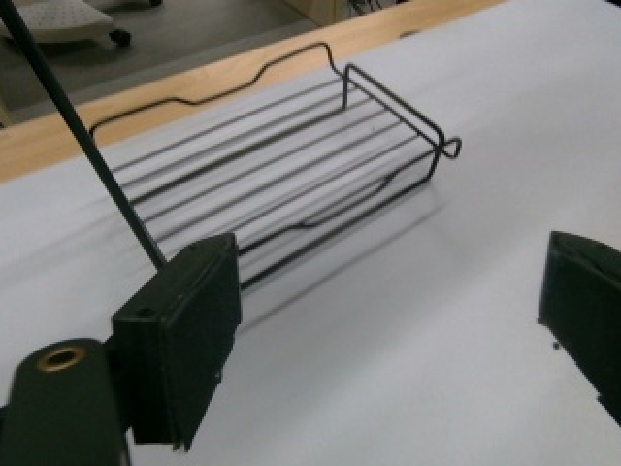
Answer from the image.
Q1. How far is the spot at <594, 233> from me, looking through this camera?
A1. roughly 0.278 metres

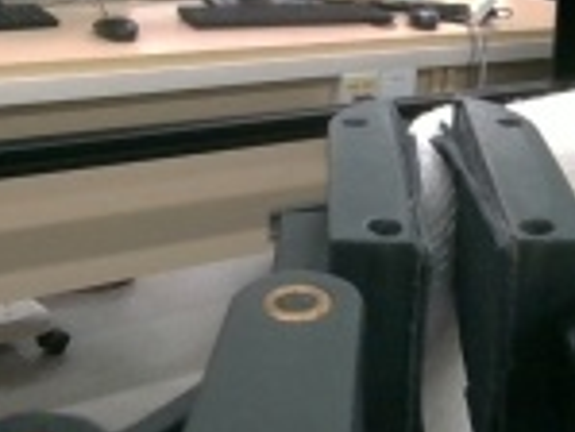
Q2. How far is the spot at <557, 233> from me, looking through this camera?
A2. roughly 0.075 metres

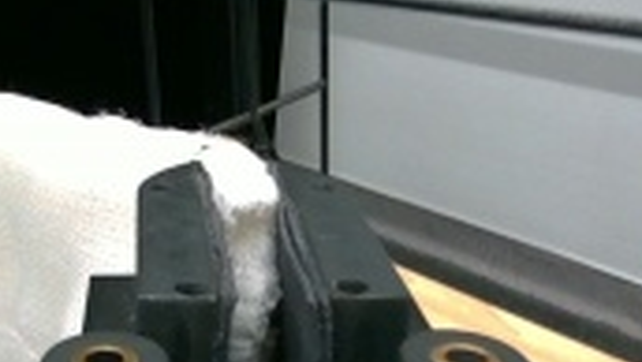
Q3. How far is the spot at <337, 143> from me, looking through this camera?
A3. roughly 1.860 metres

